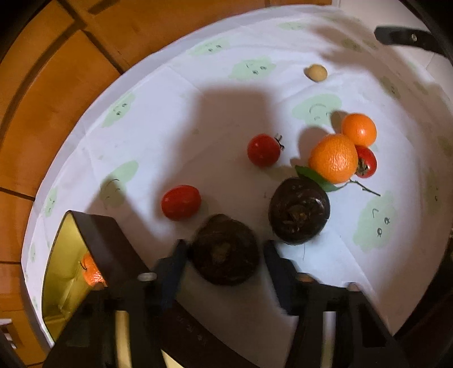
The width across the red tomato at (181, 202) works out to 0.031 m.
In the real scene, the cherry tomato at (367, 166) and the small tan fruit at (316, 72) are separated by 0.124 m, point to point.
